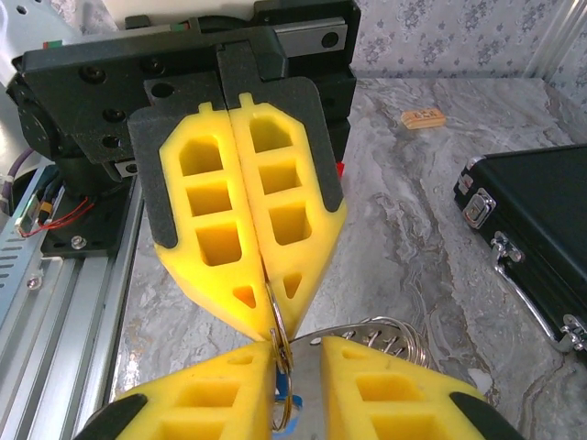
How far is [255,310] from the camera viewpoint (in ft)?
0.294

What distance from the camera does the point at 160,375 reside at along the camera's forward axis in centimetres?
27.8

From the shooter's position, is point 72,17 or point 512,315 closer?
point 512,315

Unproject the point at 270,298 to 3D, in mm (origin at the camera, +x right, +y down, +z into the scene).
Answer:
(-6, 20, 90)

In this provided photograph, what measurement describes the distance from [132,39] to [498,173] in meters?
0.372

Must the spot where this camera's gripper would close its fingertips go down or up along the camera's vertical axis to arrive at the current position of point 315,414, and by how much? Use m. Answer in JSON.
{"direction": "down", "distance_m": 0.110}

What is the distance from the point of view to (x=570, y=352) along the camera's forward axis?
31.2 centimetres

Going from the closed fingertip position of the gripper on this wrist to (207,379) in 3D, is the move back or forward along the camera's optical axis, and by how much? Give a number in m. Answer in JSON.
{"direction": "back", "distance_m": 0.022}

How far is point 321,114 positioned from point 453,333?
28.8cm

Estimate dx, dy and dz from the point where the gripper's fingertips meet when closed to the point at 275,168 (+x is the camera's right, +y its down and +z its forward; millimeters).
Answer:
(-6, -49, 3)

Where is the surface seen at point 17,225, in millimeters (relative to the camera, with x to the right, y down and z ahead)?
(-265, 4, 340)

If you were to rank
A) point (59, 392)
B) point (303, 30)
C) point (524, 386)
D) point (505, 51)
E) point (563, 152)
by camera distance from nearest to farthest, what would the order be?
point (303, 30), point (59, 392), point (524, 386), point (563, 152), point (505, 51)

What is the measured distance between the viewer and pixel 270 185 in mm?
99

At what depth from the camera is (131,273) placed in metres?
0.349

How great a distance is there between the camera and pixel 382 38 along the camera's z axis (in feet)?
2.113

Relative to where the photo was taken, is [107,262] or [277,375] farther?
[107,262]

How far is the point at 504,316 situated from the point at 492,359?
0.050 meters

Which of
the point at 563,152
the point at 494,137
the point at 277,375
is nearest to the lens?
the point at 277,375

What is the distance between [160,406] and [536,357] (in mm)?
348

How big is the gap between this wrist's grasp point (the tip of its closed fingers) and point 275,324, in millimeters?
11

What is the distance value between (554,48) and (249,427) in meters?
0.889

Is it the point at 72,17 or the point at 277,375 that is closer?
the point at 277,375

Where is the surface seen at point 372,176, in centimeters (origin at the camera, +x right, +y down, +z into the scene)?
(10.0, -5.6, 45.8)

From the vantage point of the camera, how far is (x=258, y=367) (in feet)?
0.246

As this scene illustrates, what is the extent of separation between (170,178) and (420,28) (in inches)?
27.26

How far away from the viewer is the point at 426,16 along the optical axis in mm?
625

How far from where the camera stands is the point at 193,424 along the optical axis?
0.059 m
